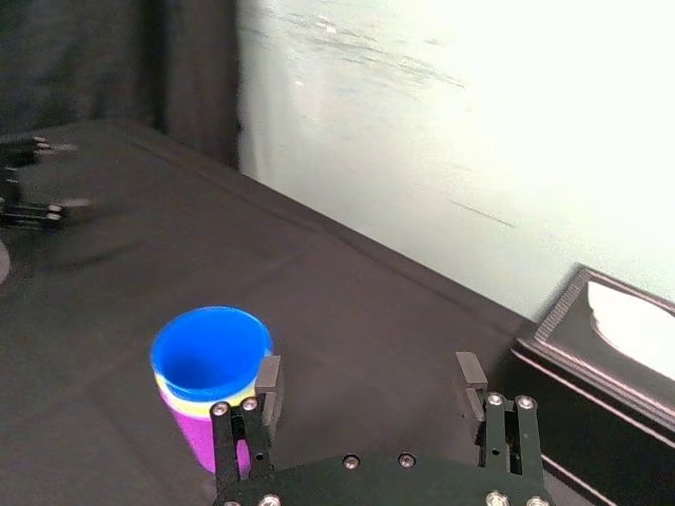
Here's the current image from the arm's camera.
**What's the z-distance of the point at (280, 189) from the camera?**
about 105.5 cm

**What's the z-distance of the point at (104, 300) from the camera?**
about 40.6 cm

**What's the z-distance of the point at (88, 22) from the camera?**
about 70.3 cm

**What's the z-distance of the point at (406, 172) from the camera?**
about 76.7 cm

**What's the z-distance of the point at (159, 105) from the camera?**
about 86.0 cm

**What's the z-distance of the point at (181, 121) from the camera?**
about 90.1 cm

